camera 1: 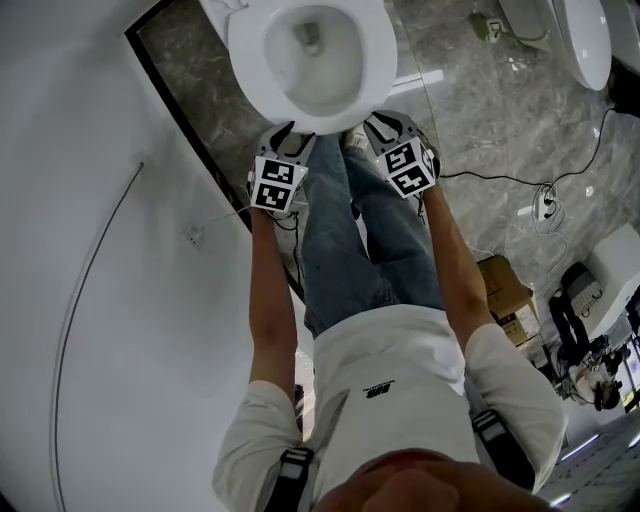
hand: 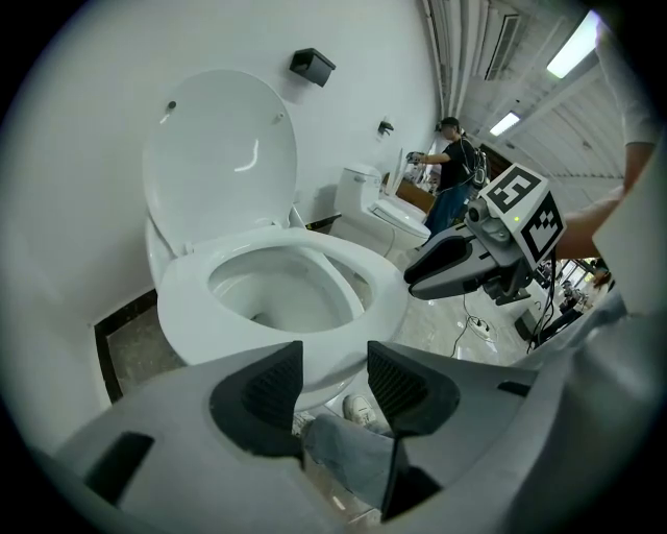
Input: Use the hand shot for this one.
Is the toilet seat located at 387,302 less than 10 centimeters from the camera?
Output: No.
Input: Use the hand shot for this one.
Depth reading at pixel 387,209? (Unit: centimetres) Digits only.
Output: 100.1
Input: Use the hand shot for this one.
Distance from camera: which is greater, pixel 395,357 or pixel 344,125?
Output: pixel 344,125
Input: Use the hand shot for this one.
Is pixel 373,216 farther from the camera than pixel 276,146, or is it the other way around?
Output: pixel 373,216
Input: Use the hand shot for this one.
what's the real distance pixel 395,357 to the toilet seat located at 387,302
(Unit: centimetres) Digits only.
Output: 8.3
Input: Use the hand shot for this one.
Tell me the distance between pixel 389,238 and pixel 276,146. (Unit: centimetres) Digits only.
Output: 89.6
